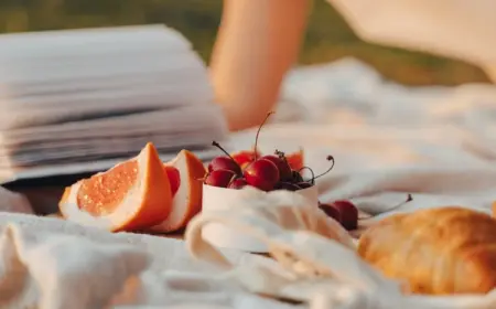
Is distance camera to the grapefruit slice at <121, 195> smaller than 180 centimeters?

yes

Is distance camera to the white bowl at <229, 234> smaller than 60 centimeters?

no

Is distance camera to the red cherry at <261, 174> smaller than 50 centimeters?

no

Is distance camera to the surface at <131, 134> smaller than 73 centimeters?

no

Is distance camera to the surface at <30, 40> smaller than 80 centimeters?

no

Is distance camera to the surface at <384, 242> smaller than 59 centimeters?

no

